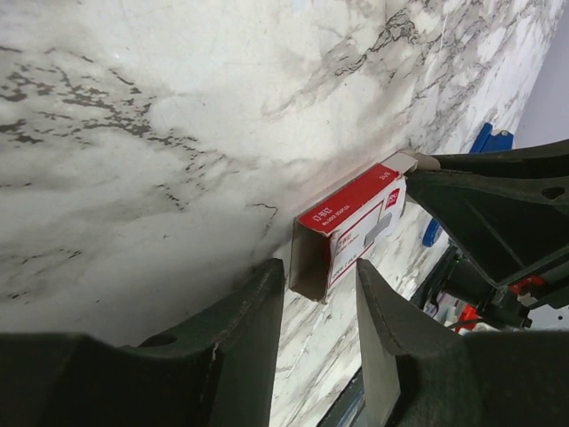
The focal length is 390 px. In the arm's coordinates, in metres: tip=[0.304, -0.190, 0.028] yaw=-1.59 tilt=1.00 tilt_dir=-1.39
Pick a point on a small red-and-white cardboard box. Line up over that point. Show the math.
Small red-and-white cardboard box: pixel (338, 230)
Where the gripper would land: (317, 265)
Offset right in the image ≈ 0.010 m
Offset up in the image ≈ 0.013 m
Image right, in the arm's axes = (cos(yaw), sin(yaw)) = (cos(-1.59), sin(-1.59)) = (-0.019, -1.000)
Image up, in the arm's axes = (-sin(yaw), cos(yaw)) = (1.000, -0.019)
Move = offset right × image right + offset up × image up = 0.010 × (-0.019, -1.000) + 0.013 × (1.000, -0.019) = (0.013, -0.010) m
New position = tip + move = (0.304, -0.190) + (0.013, -0.010) = (0.317, -0.200) m
Length of the move = √(0.013² + (-0.010)²) = 0.016 m
Lined up to begin with (within 0.02 m)? 0.016 < 0.02, so yes
